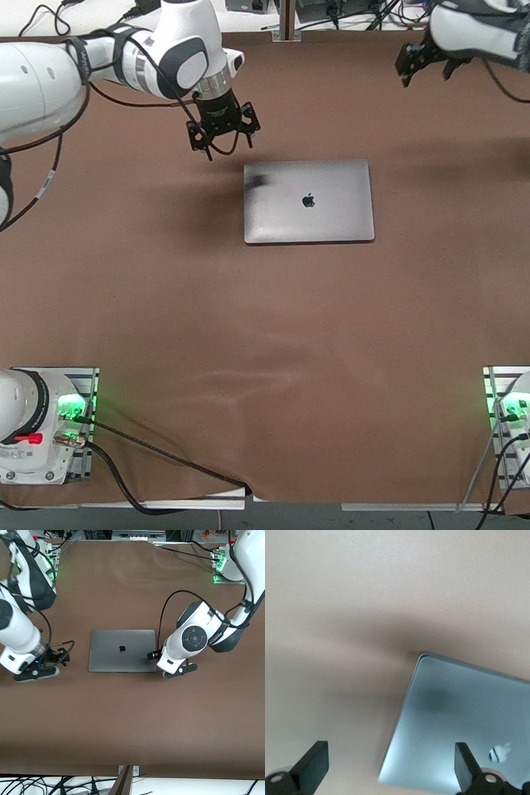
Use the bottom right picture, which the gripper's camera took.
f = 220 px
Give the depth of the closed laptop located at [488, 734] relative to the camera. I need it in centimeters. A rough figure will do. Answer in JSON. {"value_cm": 29}
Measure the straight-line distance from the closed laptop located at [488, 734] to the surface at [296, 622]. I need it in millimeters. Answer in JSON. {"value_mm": 284}
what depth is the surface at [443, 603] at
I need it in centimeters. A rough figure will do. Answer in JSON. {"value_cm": 24}
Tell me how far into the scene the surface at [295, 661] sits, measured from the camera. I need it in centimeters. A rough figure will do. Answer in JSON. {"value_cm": 26}
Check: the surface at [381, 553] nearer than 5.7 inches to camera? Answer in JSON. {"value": false}
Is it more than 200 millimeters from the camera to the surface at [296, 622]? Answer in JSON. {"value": true}
